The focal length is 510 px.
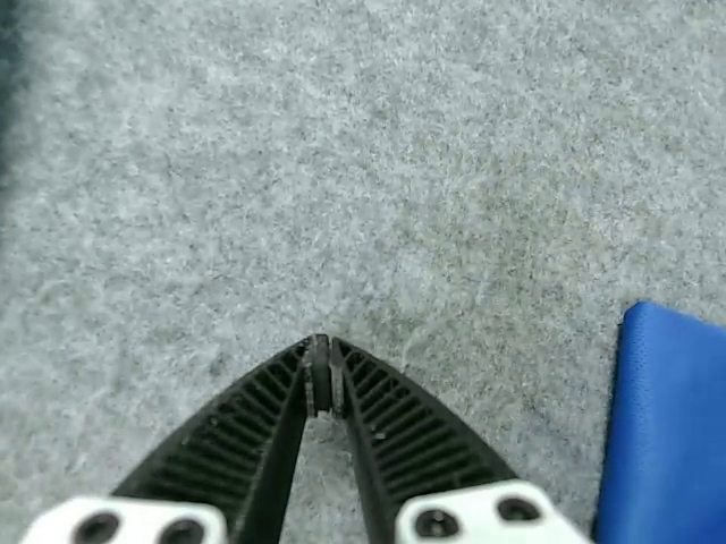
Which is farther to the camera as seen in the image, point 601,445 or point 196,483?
point 601,445

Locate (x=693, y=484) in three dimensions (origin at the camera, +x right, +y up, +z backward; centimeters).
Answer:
(10.9, -7.0, -16.4)

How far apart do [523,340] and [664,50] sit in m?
0.136

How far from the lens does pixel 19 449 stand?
0.142 m

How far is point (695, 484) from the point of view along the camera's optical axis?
164 millimetres

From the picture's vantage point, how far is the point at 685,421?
0.168m

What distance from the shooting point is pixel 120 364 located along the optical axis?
0.494 feet

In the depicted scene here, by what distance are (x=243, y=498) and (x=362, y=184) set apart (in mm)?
115

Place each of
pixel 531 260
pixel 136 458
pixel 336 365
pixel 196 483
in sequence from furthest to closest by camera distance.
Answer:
1. pixel 531 260
2. pixel 136 458
3. pixel 336 365
4. pixel 196 483

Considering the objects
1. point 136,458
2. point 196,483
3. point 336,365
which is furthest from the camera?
point 136,458

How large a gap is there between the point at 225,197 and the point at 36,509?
10.2 centimetres

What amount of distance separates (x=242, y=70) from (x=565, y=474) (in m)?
0.170

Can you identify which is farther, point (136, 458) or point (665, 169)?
point (665, 169)

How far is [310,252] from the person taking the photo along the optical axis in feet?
0.546

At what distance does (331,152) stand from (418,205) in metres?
0.034

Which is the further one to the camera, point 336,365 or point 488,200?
point 488,200

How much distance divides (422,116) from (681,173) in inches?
4.17

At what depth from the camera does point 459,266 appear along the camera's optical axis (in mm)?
176

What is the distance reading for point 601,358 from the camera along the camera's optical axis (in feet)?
0.590

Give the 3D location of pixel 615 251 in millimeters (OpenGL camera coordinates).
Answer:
(97, 5, -190)

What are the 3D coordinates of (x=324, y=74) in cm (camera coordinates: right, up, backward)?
(-0.9, 6.6, -17.8)

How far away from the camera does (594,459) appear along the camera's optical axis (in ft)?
0.562

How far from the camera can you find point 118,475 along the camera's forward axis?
5.73 inches
